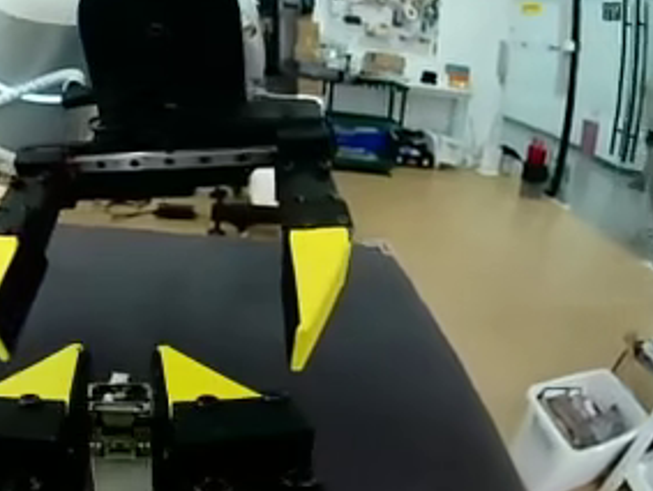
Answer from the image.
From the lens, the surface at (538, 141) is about 4178 mm away.
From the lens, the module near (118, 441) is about 91 mm away.
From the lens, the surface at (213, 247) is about 628 mm away.
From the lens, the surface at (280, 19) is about 2240 mm away.
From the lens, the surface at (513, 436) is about 1439 mm away.
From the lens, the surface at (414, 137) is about 4199 mm away.
